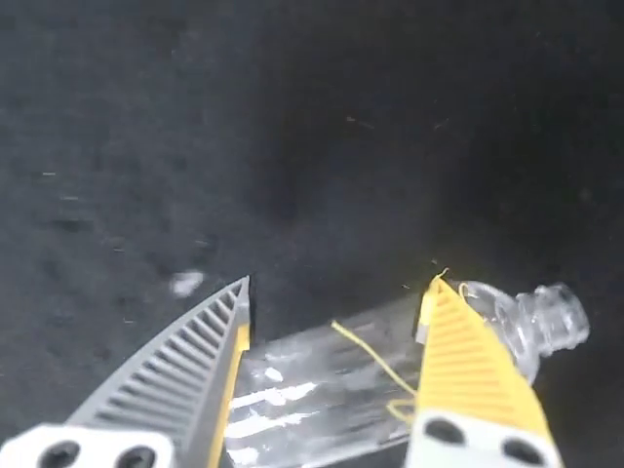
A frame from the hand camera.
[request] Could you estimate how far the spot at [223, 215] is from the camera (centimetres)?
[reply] 14.1
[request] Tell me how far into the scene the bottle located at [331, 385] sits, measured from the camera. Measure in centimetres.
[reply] 17.6
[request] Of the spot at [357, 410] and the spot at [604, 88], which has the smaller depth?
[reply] spot at [604, 88]
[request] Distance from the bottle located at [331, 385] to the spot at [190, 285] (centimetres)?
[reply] 7.0
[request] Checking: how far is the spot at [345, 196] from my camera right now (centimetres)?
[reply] 13.9
